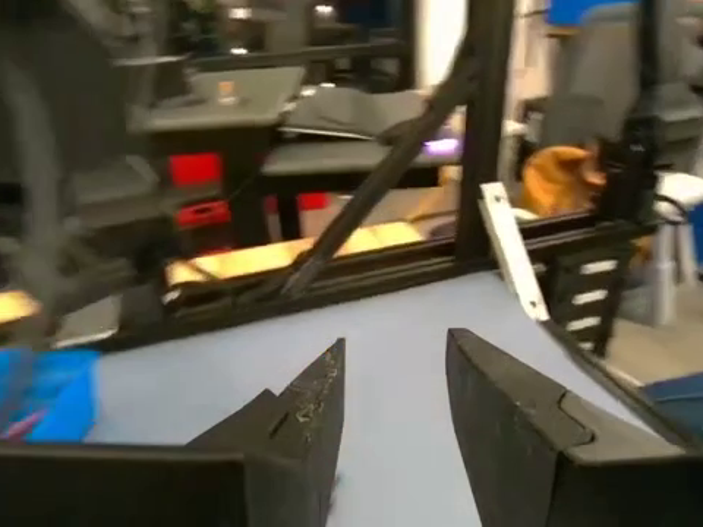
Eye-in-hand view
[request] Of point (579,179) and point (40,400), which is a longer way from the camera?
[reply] point (579,179)
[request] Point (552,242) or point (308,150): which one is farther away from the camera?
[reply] point (308,150)
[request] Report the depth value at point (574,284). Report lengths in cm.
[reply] 60.4 centimetres
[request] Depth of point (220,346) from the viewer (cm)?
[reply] 45.3 centimetres
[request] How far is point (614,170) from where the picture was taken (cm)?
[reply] 61.0 centimetres
